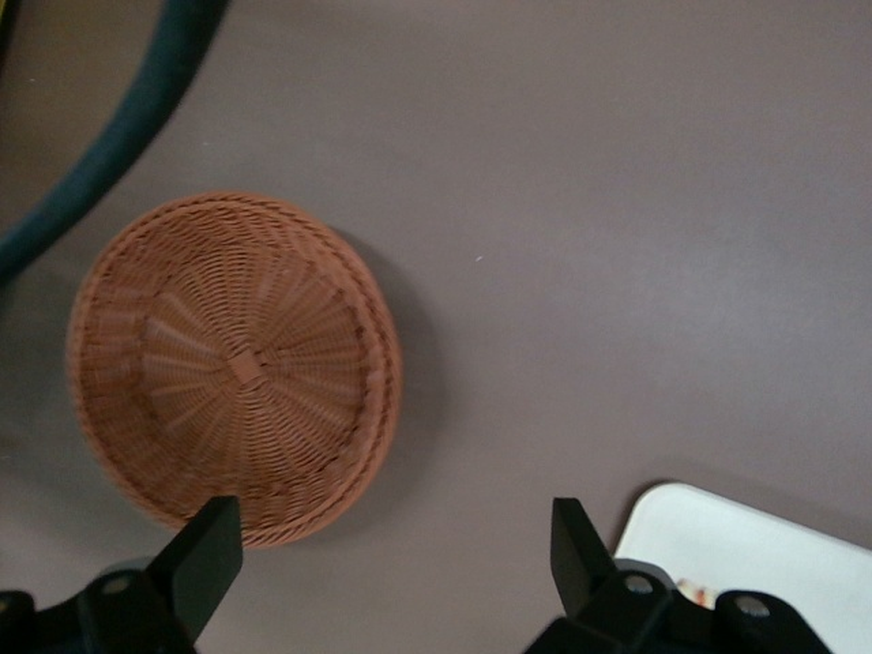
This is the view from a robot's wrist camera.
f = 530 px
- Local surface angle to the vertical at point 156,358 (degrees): 88°
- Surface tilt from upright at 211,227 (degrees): 34°
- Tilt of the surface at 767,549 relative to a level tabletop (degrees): 0°
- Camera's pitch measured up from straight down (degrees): 10°
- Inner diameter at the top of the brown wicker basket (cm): 27.2 centimeters
